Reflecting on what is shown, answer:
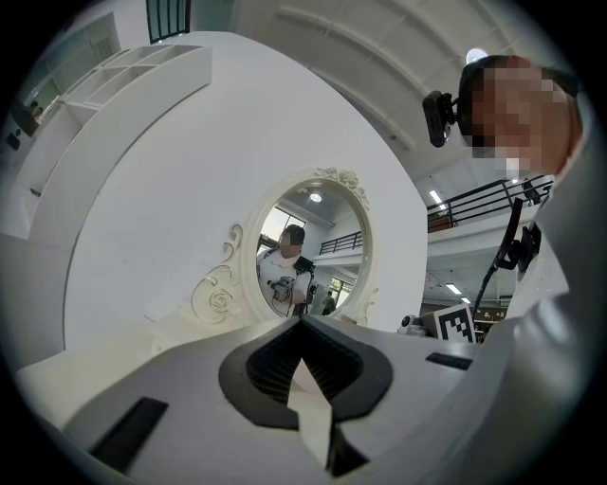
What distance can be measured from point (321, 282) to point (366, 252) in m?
0.26

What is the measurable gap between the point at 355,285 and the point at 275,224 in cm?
42.4

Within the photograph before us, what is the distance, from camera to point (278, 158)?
53.7 centimetres

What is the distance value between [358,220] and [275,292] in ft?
1.62

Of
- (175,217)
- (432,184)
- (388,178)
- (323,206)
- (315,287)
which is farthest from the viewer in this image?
(432,184)

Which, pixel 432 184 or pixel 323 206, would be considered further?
pixel 432 184

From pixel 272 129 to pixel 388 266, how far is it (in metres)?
0.87

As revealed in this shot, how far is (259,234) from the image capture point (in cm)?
43.8

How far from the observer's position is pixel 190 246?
0.37 m

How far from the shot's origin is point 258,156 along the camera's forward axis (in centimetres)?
51.1

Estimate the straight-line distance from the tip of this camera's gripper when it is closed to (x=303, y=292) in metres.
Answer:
0.42

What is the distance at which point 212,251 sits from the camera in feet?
1.27

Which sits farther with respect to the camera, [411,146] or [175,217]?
[411,146]

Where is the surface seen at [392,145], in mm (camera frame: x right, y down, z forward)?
(2955, -3289, 3801)

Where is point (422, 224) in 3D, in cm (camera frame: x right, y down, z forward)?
(96.4, -14.9, 96.7)

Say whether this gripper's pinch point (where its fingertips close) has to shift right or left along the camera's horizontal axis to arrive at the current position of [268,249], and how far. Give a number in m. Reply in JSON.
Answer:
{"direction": "left", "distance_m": 0.126}

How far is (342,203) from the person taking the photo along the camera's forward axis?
0.65 metres

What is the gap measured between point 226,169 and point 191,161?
151 millimetres

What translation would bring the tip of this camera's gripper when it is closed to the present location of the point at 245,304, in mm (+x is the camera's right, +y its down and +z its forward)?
(-181, 128, 277)

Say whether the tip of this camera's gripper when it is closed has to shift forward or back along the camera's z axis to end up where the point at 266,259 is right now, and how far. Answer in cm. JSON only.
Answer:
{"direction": "forward", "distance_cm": 35.6}

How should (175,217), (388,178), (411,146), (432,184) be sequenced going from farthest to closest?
(432,184) → (411,146) → (388,178) → (175,217)

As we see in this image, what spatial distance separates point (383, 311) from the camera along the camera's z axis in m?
0.60

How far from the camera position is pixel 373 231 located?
61.7cm

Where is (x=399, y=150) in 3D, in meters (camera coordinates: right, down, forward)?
(3.254, -3.174, 3.826)

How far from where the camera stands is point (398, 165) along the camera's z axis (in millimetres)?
981

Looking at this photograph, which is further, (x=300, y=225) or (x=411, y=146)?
(x=411, y=146)

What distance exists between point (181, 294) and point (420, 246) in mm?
1339
